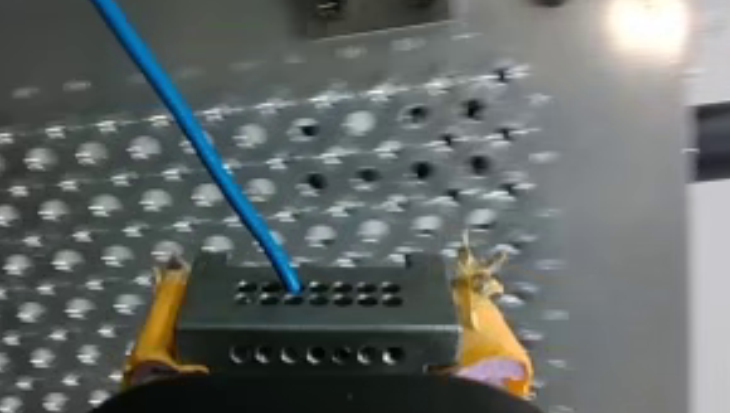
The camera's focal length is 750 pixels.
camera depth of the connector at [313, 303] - 0.125 m
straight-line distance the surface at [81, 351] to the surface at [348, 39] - 0.163 m
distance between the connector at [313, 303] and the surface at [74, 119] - 0.185 m
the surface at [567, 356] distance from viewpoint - 0.293 m
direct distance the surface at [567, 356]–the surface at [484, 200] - 0.070 m
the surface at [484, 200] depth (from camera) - 0.279 m
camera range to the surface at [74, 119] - 0.274 m
